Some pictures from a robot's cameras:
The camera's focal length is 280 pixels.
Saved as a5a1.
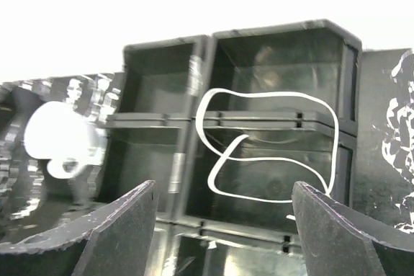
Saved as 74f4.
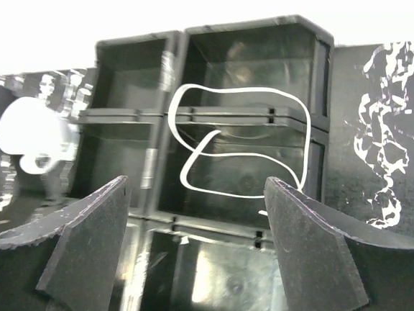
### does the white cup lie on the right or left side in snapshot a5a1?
left

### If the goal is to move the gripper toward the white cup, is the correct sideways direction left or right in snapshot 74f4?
left

